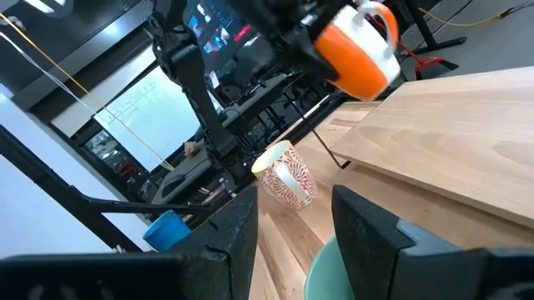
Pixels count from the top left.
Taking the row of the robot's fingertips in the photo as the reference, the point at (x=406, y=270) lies below it.
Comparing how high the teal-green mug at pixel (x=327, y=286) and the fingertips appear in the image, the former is lower.
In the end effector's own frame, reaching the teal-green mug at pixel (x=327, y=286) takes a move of 0.029 m right, 0.105 m down and 0.054 m forward.
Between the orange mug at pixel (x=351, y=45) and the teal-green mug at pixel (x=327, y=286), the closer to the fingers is the teal-green mug.
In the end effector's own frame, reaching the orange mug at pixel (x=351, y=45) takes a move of 0.083 m right, 0.061 m up and 0.253 m forward.
